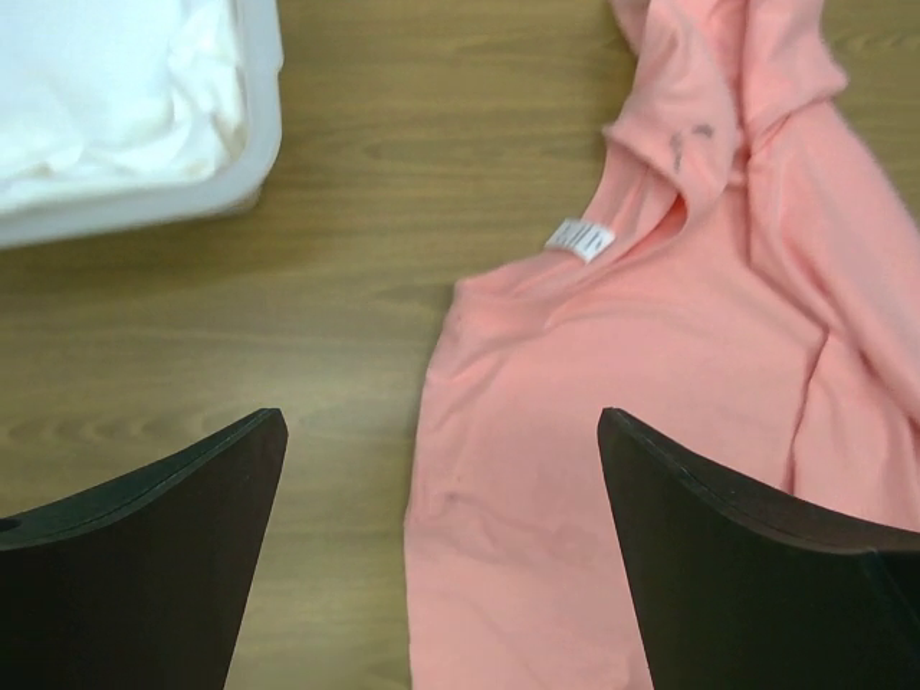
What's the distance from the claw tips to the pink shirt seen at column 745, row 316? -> 281 millimeters
